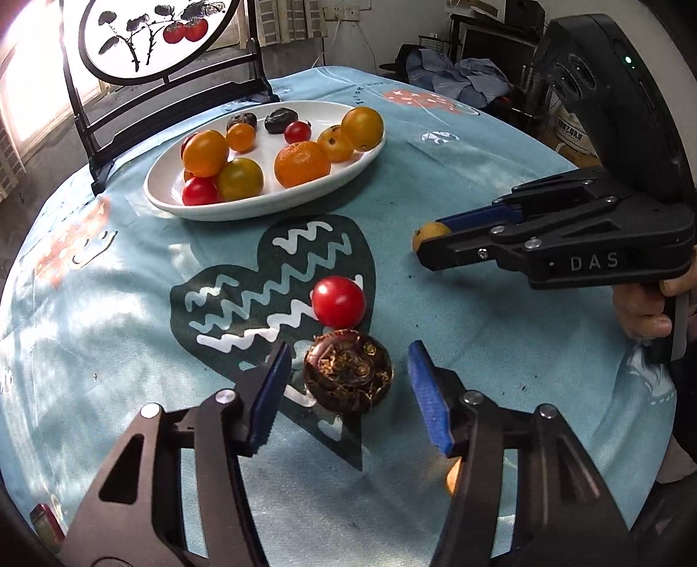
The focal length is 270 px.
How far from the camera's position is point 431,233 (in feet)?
0.478

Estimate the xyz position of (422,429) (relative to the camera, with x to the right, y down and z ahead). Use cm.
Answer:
(3.6, 7.5, 11.3)

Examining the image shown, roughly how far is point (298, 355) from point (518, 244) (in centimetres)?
12.2

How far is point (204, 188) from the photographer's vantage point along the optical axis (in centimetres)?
18.5

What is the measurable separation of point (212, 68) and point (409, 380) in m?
0.534

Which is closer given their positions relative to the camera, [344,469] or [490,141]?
[344,469]

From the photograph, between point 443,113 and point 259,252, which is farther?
point 443,113

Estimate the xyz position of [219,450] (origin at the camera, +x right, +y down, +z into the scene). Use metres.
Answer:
(-0.033, 0.044, 0.052)

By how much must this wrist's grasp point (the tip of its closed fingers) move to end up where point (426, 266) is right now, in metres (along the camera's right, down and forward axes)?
(0.044, -0.041, 0.017)

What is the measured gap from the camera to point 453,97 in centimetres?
80.7

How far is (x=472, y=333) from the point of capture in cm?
14.3

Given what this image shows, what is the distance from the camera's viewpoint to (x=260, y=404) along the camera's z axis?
2.96 inches

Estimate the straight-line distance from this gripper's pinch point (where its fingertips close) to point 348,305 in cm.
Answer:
2.1

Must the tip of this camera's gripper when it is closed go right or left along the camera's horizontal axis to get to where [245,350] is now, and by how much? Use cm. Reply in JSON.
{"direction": "left", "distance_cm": 5.8}

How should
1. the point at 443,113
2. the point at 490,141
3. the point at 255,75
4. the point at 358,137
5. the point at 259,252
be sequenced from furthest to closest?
the point at 255,75, the point at 443,113, the point at 490,141, the point at 358,137, the point at 259,252

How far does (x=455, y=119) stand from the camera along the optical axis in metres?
0.331

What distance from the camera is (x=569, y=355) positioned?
125 millimetres

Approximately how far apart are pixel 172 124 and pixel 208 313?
415mm

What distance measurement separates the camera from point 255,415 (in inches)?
2.78

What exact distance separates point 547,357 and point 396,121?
1.016ft

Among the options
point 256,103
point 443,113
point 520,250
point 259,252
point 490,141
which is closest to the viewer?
point 520,250

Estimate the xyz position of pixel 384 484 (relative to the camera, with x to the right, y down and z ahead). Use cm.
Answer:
(1.7, 9.7, 9.6)

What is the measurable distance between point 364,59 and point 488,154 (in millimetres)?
1200

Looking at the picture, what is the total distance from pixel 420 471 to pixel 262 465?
76mm

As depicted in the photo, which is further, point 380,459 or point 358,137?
point 358,137

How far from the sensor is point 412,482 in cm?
9.6

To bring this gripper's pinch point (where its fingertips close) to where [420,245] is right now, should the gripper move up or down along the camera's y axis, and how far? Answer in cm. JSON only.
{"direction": "up", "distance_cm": 5.2}
